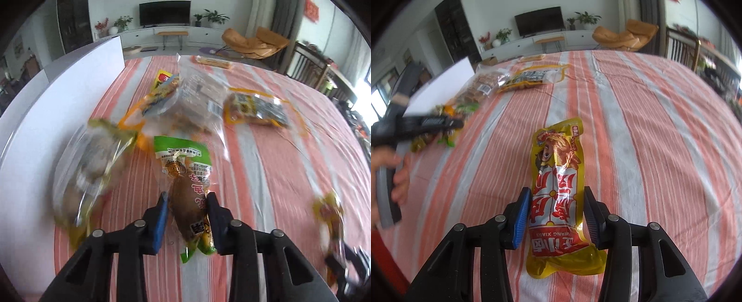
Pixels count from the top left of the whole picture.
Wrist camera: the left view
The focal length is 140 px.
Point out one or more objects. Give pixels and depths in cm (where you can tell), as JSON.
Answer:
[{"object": "green-topped sausage pack", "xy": [185, 186], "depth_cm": 11.1}, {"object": "white box", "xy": [58, 111]}, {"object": "gold-and-clear bag", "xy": [90, 167]}]

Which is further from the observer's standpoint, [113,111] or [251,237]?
[113,111]

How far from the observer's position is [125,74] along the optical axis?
0.273 m

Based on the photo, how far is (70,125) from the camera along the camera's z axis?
0.470ft

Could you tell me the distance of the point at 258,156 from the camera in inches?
6.65

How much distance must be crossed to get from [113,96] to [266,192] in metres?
0.288

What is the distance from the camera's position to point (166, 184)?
0.117 metres

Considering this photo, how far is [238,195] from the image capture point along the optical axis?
0.141 meters

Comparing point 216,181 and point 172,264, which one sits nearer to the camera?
point 172,264

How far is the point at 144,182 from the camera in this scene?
0.143 m

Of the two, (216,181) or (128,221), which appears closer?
(128,221)

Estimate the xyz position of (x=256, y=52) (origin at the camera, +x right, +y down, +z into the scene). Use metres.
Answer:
(0.761, -1.172, 1.097)

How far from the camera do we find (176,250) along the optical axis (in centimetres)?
11.1

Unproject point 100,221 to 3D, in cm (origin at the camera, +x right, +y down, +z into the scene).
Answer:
(-8.9, 6.3, 11.7)

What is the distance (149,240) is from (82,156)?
0.268 ft

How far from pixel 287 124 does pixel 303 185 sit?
97mm

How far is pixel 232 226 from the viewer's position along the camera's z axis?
0.075 meters

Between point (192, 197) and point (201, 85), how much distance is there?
13.3 centimetres
